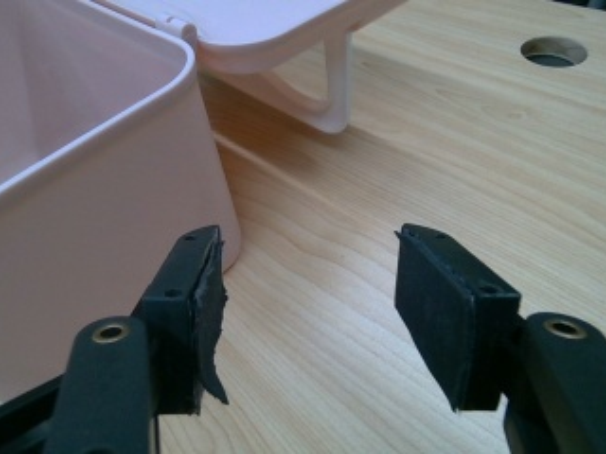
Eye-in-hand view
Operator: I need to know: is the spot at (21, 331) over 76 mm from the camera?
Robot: Yes
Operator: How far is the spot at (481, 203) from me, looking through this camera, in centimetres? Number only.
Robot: 26.4
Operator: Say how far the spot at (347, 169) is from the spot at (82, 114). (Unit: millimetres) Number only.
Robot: 220
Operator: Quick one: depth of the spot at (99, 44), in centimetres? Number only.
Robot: 23.0
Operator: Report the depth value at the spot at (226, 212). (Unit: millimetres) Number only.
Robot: 219
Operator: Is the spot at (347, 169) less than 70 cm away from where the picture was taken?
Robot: Yes
